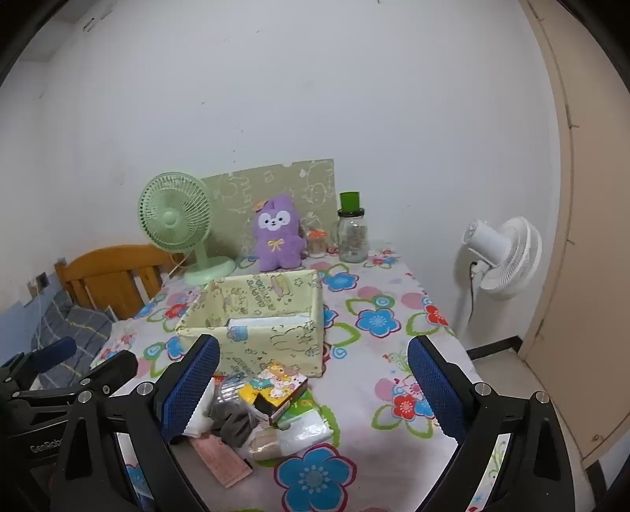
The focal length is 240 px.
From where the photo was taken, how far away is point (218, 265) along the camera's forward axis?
69.1 centimetres

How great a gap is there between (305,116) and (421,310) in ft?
2.007

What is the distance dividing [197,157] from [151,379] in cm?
65.5

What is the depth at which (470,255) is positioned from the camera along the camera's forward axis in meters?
0.794

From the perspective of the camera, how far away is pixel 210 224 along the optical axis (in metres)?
0.571

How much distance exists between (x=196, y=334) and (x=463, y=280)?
3.068 ft

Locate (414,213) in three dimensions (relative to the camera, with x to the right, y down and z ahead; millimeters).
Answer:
(335, -186, 738)

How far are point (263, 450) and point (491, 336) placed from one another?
1.292 m

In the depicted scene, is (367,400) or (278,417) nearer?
(278,417)

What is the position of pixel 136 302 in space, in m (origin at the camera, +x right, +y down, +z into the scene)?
(-0.779, 0.142, 0.853)

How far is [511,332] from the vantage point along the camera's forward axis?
0.998 meters

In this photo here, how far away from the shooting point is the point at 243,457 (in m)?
0.208

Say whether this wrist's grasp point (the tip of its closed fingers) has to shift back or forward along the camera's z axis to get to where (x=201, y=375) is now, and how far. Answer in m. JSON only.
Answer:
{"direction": "back", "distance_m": 0.043}

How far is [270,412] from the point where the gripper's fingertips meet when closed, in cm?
15.3

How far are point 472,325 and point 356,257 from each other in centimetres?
77.7

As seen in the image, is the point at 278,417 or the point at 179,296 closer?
the point at 278,417

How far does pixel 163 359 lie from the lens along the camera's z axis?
0.364 metres

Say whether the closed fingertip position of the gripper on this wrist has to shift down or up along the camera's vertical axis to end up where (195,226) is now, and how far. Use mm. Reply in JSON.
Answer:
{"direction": "up", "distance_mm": 145}

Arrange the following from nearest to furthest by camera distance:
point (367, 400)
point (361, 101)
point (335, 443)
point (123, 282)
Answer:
1. point (335, 443)
2. point (367, 400)
3. point (361, 101)
4. point (123, 282)

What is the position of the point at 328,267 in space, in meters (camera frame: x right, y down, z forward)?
(0.041, -0.006, 0.644)

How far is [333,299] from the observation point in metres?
0.497

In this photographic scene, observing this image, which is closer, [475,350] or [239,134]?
[239,134]

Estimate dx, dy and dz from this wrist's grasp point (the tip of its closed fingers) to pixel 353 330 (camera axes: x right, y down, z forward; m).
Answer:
(0.067, 0.066, 0.273)

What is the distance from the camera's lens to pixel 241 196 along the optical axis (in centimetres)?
72.0

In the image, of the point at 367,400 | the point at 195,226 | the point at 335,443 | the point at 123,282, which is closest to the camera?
the point at 335,443

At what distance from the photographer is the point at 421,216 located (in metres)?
0.741

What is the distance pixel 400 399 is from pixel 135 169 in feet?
3.296
